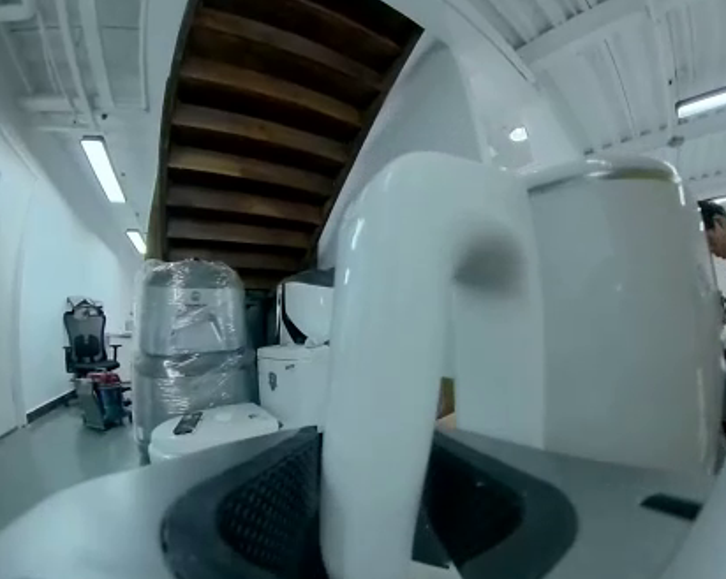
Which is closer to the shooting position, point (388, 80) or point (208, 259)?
point (388, 80)

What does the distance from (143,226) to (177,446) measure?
4609mm

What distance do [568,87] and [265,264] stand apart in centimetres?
320.0

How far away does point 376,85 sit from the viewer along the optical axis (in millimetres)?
1490

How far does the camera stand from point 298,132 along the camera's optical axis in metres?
1.655

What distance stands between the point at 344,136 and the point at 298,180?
1.550 feet

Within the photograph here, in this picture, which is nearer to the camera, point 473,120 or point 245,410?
point 245,410

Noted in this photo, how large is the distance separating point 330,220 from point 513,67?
1.945 m

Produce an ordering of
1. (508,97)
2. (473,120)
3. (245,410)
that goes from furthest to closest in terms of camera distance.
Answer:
1. (508,97)
2. (473,120)
3. (245,410)

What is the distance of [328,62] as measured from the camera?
51.32 inches

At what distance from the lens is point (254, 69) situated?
4.177ft

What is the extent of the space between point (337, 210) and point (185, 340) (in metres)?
1.699

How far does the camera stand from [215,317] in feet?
3.839

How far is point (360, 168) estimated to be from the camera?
2.080m

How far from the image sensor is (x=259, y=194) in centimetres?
196.1

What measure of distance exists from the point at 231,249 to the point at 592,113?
371.9 centimetres

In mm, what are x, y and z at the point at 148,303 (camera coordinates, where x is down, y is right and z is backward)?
(61, -971, -1026)

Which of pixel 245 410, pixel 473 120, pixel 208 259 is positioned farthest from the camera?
pixel 208 259

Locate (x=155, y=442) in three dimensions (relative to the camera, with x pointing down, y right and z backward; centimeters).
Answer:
(47.4, -64.9, -64.0)

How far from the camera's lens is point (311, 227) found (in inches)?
93.12

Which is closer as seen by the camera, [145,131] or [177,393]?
[177,393]

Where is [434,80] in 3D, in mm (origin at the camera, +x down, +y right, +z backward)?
(-1309, 434, -1374)

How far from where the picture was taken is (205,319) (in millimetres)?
1140
